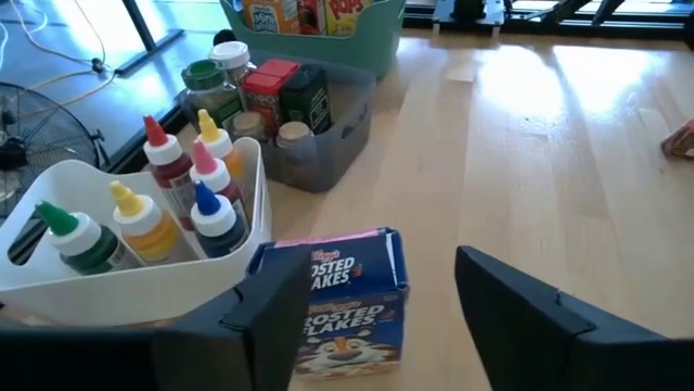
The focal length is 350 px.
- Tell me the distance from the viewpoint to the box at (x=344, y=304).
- 17.3 centimetres.
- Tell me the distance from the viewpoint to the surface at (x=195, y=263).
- 23.4 centimetres.
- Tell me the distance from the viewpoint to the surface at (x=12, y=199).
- 137.3 centimetres.
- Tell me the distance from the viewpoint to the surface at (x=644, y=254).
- 31.0 centimetres.
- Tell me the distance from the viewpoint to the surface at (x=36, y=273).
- 28.3 centimetres.
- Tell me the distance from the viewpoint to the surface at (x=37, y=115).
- 135.9 centimetres.
